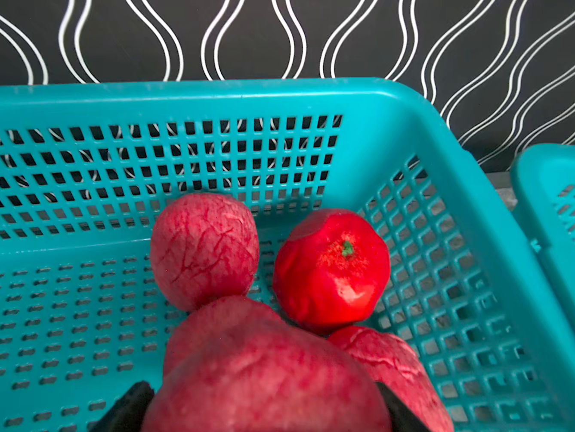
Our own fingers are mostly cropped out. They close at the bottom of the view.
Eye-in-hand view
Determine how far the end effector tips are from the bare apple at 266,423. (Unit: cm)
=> About 3.4 centimeters from the bare apple at 266,423.
